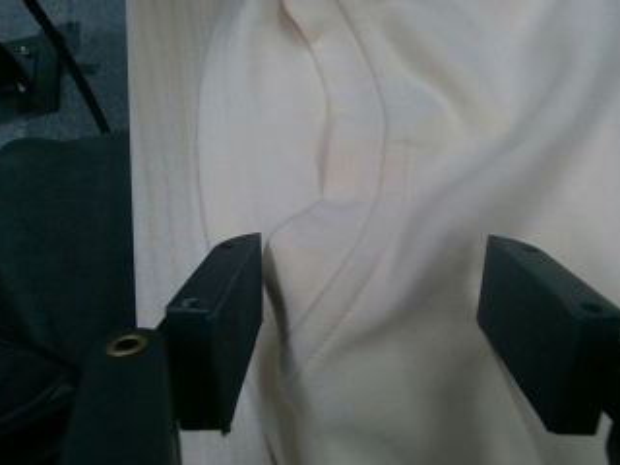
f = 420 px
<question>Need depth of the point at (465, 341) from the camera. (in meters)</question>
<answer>0.09 meters.</answer>
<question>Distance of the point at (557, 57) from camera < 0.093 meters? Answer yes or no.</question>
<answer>No.</answer>
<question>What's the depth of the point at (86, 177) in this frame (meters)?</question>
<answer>0.33 meters.</answer>
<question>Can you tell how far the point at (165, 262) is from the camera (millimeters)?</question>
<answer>130 millimeters.</answer>
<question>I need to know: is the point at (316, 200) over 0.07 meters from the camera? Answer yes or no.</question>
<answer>Yes.</answer>
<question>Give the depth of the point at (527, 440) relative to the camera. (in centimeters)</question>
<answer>8 centimeters.</answer>
